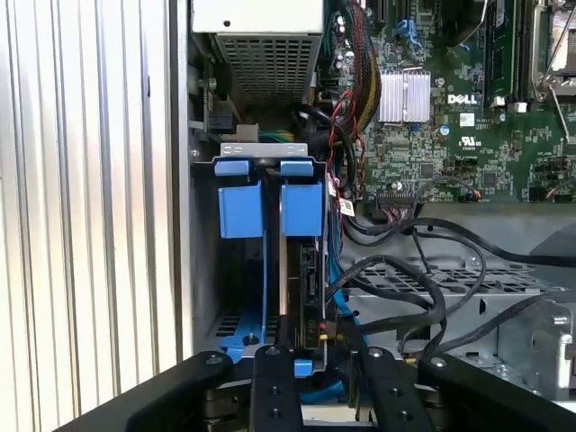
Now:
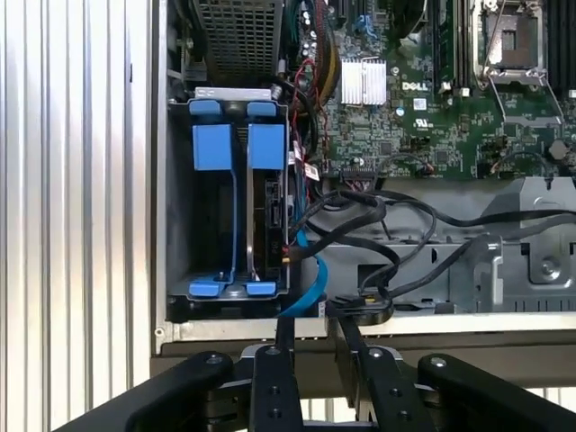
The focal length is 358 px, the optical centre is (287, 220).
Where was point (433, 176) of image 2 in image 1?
[479, 201]
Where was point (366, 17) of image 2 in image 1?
[410, 22]
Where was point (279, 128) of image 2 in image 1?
[317, 188]
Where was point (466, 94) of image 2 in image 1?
[523, 109]
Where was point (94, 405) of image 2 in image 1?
hidden
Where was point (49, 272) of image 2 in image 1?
[73, 301]
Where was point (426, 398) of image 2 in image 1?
on the gripper
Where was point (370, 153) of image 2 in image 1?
[409, 176]
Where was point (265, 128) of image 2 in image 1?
[301, 189]
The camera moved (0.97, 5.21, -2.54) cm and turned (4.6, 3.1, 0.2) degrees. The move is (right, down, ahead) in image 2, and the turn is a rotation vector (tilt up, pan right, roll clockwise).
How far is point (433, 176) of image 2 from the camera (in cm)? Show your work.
Match in image 1: (479, 201)
Lens distortion: small
With the camera's turn undone = (479, 201) rotated by (-4.6, -3.1, -0.2) degrees = (455, 229)
Disparity in y = 229 - 176 = 53 px
Pixels from centre = 229 - 220 = 9 px
Depth = (focal length * move down - pixels from centre * move ahead) / disparity = (358 * 5.21 - 9 * (-2.54)) / 53 = (1865.18 - (-22.86)) / 53 = 1888.04 / 53 = 35.6 cm
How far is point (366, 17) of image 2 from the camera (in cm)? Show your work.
Match in image 1: (410, 22)
Lens distortion: small
With the camera's turn undone = (410, 22) rotated by (-4.6, -3.1, -0.2) degrees = (384, 60)
Disparity in y = 60 - 17 = 43 px
Pixels from centre = 60 - 220 = -160 px
Depth = (focal length * move down - pixels from centre * move ahead) / disparity = (358 * 5.21 - (-160) * (-2.54)) / 43 = (1865.18 - 406.4) / 43 = 1458.78 / 43 = 33.9 cm
